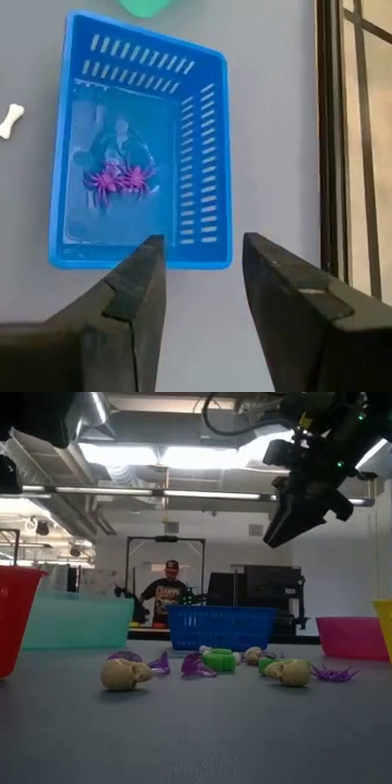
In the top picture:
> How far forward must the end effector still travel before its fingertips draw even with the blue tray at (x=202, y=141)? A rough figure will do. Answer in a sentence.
The gripper's remaining advance to be level with the blue tray at (x=202, y=141) is 0.16 metres.
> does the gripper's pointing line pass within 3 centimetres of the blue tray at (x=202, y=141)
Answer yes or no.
Yes.
